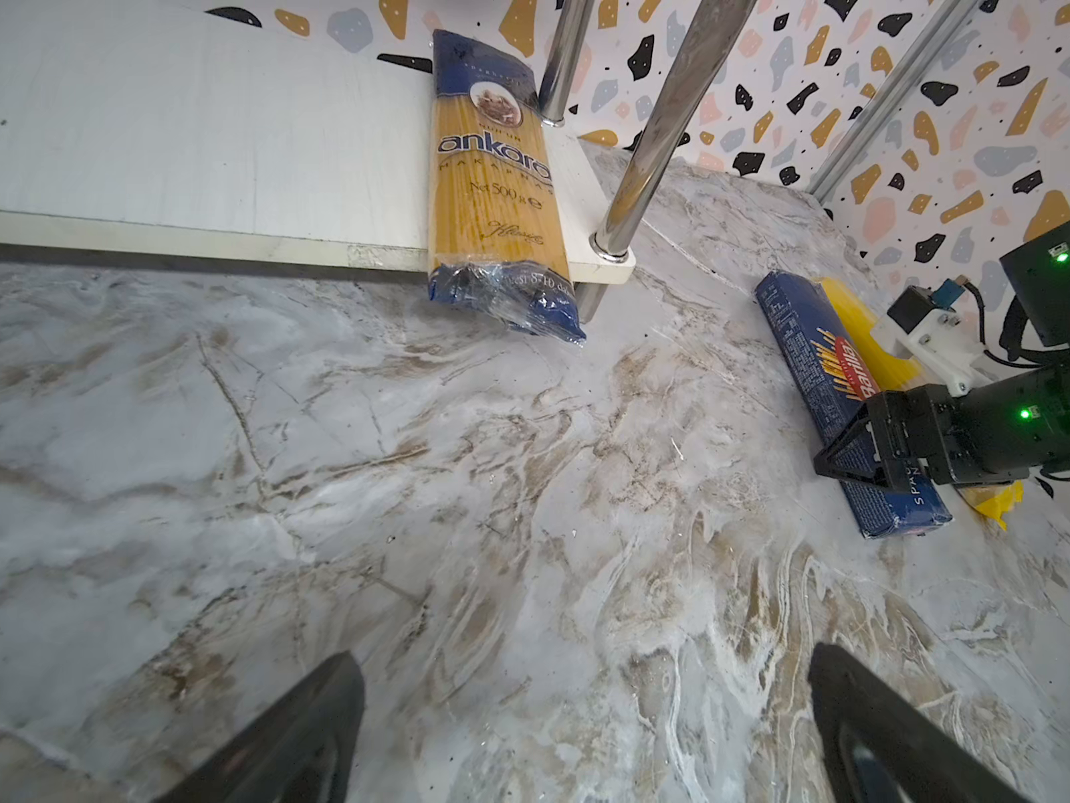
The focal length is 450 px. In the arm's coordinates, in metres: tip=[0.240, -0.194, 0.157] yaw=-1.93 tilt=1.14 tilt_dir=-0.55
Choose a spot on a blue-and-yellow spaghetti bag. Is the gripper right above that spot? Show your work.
Blue-and-yellow spaghetti bag: at (497, 249)
Going straight down, the gripper lands at: (463, 740)
Error right in the image ≈ -0.029 m, ignoring height (the point only appears right of the landing spot because of the viewpoint)
Error up in the image ≈ 0.197 m
Image right, in the arm's axes = (cos(yaw), sin(yaw)) = (cos(-1.93), sin(-1.93)) = (-0.352, -0.936)
Image up, in the arm's axes = (-sin(yaw), cos(yaw)) = (0.936, -0.352)
Move = error right * image right + error up * image up = -0.029 * (-0.352, -0.936) + 0.197 * (0.936, -0.352) = (0.195, -0.042) m
Target = tip + move = (0.240, -0.194) + (0.195, -0.042) = (0.435, -0.236) m
Distance to move = sqrt(0.195^2 + (-0.042)^2) = 0.199 m
Lined up (within 0.02 m)? 0.199 >= 0.02, so no
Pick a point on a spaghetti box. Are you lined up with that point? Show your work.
Spaghetti box: at (831, 375)
Going straight down, the gripper lands at: (463, 740)
Error right in the image ≈ 0.288 m
Error up in the image ≈ 0.263 m
Image right, in the arm's axes = (cos(yaw), sin(yaw)) = (cos(-1.93), sin(-1.93)) = (-0.352, -0.936)
Image up, in the arm's axes = (-sin(yaw), cos(yaw)) = (0.936, -0.352)
Move = error right * image right + error up * image up = 0.288 * (-0.352, -0.936) + 0.263 * (0.936, -0.352) = (0.145, -0.362) m
Target = tip + move = (0.240, -0.194) + (0.145, -0.362) = (0.385, -0.556) m
Distance to move = sqrt(0.145^2 + (-0.362)^2) = 0.390 m
Lined up (within 0.02 m)? 0.390 >= 0.02, so no
